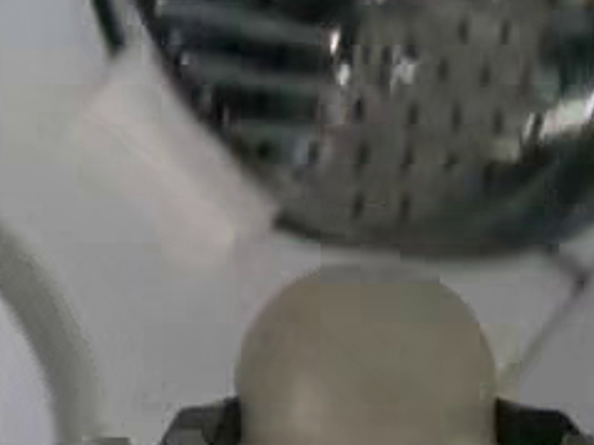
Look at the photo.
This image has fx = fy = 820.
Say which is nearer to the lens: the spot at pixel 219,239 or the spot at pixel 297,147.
The spot at pixel 219,239.

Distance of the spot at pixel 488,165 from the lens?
~411 mm.

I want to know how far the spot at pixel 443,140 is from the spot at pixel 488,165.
~28 mm.

